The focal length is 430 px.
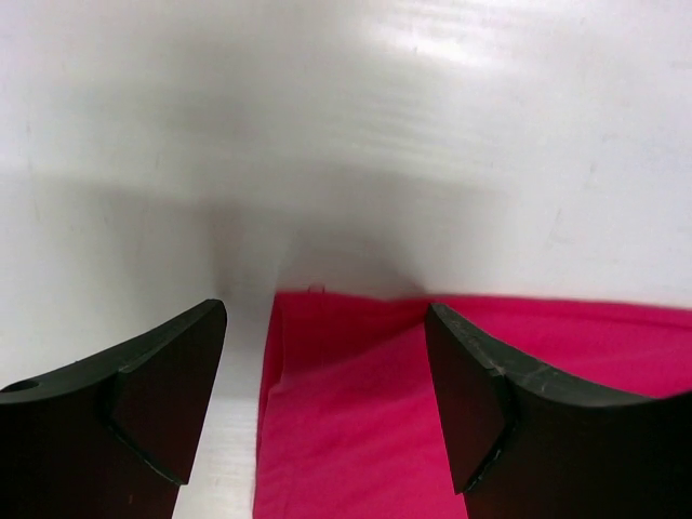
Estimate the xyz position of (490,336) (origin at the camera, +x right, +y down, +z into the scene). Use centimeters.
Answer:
(3.9, 1.9, 10.8)

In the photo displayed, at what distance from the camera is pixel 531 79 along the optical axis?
0.382 ft

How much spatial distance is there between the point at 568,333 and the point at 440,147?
0.098 metres

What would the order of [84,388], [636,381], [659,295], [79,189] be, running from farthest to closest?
[636,381], [659,295], [79,189], [84,388]

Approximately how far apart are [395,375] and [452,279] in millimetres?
51

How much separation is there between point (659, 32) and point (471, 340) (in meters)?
0.094

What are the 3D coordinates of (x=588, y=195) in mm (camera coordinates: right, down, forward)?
(82, -22, 137)

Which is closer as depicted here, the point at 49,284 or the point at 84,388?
the point at 84,388

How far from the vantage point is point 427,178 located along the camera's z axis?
132 millimetres

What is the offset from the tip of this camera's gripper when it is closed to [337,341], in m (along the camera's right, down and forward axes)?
(0.005, 0.014, 0.017)

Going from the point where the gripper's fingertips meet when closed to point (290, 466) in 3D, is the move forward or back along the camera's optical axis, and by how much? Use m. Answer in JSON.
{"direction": "forward", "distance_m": 0.061}

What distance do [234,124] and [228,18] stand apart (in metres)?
0.027

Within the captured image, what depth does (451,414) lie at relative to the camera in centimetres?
11.5

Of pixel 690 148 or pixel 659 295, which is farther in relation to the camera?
pixel 659 295

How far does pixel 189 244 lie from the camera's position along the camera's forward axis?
141 millimetres

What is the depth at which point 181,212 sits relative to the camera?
135mm

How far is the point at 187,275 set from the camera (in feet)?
0.486

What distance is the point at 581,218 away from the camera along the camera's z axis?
142 mm

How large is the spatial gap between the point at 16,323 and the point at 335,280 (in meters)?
0.120

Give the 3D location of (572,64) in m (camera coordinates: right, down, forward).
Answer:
(0.064, -0.054, 0.114)

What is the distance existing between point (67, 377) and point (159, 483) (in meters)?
0.037

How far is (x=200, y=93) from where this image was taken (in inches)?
4.53

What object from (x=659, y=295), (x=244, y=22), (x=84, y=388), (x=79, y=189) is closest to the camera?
(x=84, y=388)

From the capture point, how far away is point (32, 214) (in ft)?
0.435

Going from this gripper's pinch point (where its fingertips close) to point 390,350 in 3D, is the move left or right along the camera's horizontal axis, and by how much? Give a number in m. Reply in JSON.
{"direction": "right", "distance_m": 0.027}

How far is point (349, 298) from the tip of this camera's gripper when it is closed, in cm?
1.2

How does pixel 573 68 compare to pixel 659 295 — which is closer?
pixel 573 68
